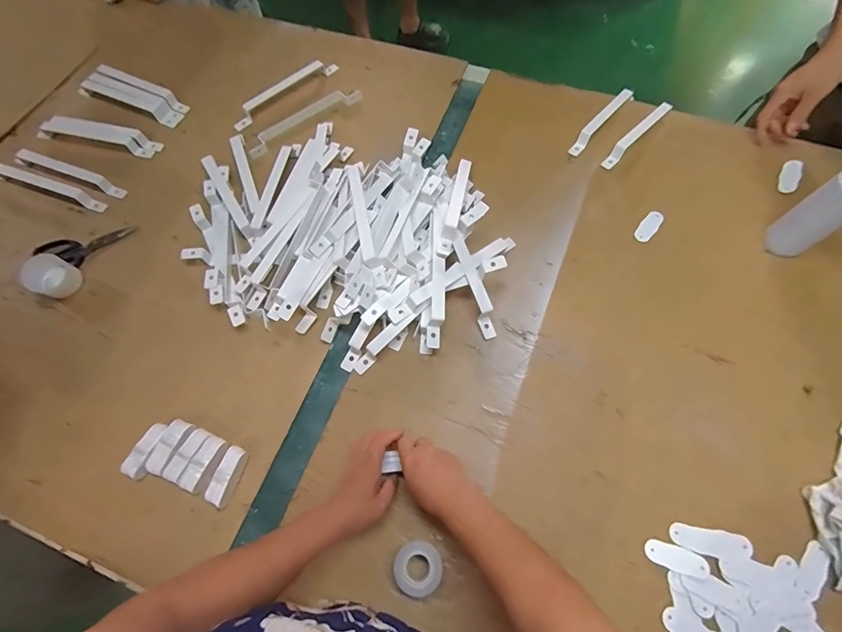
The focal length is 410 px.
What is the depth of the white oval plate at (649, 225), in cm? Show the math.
Edge pixels: (661, 213), (636, 240)
True size ≈ 6.7 cm
Apparent size = √((661 − 636)² + (240 − 213)²) = 37 px
Distance from the camera = focal length × true size ÷ apparent size = 410 × 6.7 ÷ 37 = 74.2 cm
